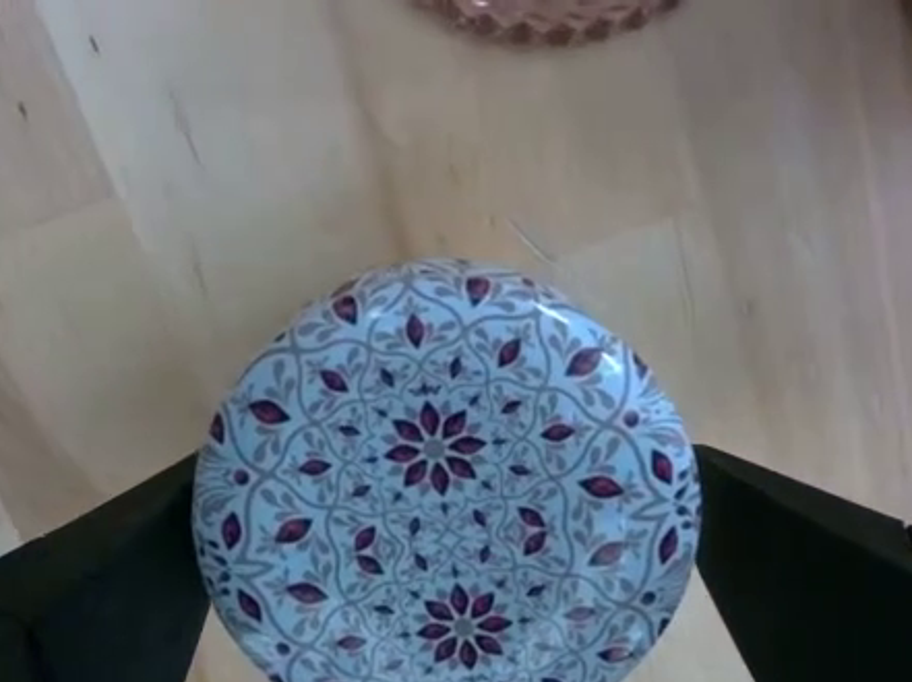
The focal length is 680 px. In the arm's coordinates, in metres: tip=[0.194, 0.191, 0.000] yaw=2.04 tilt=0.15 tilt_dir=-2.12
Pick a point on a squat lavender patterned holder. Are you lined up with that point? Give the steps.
Squat lavender patterned holder: at (447, 484)
Going straight down, the gripper lands at: (469, 482)
Offset right in the image ≈ -0.003 m
Offset up in the image ≈ 0.009 m
Image right, in the arm's axes = (cos(yaw), sin(yaw)) = (cos(2.04), sin(2.04)) = (-0.452, 0.892)
Image up, in the arm's axes = (-sin(yaw), cos(yaw)) = (-0.892, -0.452)
Move = offset right × image right + offset up × image up = -0.003 × (-0.452, 0.892) + 0.009 × (-0.892, -0.452) = (-0.007, -0.007) m
New position = tip + move = (0.194, 0.191) + (-0.007, -0.007) = (0.187, 0.184) m
Distance to move = √((-0.007)² + (-0.007)²) = 0.010 m
Lined up (within 0.02 m)? 0.010 < 0.02, so yes
